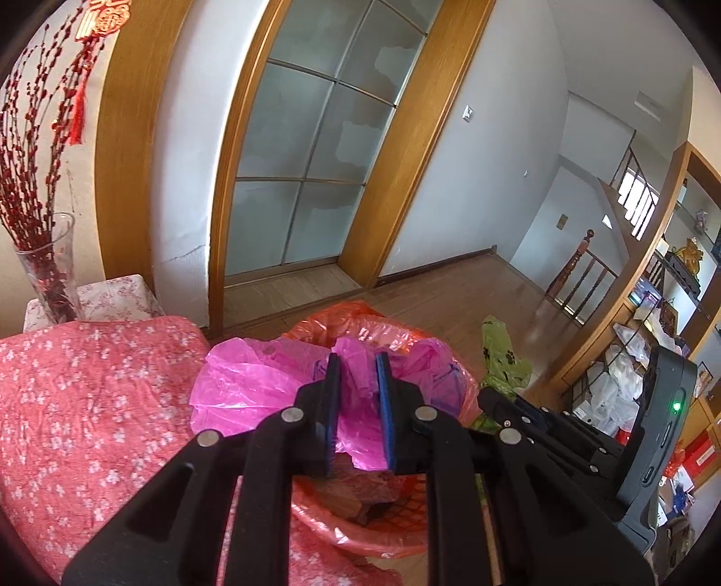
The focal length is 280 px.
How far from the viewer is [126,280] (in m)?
0.510

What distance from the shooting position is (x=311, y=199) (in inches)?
53.59

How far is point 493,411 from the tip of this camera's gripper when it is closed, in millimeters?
115

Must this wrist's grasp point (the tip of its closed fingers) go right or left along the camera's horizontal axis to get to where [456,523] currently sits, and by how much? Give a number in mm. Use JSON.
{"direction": "right", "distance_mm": 20}

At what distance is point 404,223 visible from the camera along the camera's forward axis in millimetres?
1527

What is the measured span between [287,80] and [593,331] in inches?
86.55

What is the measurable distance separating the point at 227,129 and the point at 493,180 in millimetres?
2204

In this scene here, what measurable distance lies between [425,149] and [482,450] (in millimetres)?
1422

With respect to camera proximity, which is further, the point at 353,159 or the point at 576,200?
the point at 576,200

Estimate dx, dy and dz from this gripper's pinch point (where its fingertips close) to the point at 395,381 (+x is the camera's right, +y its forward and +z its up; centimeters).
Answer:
(1.4, -3.4, 0.4)

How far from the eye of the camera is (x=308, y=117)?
102.6cm

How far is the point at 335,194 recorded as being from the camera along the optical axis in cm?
145.1

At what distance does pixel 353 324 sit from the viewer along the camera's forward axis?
13.61 inches

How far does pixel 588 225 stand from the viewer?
11.576 feet

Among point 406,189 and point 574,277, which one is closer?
point 406,189

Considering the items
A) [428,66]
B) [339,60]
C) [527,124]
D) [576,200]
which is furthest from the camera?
[576,200]

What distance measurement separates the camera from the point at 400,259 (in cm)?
180.1

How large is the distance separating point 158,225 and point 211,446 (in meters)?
0.801

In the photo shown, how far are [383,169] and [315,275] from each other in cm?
74.0

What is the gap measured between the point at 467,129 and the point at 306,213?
1.075 m

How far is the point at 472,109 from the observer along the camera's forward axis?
1.244 meters

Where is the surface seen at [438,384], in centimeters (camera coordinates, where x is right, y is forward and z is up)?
(3.9, 12.7, -4.4)

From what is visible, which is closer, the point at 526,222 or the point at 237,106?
the point at 237,106

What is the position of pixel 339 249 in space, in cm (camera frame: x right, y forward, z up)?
(-12.7, 178.6, 29.4)

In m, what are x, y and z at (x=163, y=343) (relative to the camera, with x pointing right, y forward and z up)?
(-0.199, 0.229, -0.049)

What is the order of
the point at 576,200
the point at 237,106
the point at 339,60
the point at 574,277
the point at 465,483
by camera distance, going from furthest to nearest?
the point at 576,200, the point at 574,277, the point at 339,60, the point at 237,106, the point at 465,483

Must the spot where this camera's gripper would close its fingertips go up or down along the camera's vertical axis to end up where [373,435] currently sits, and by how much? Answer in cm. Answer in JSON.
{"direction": "down", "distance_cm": 2.2}
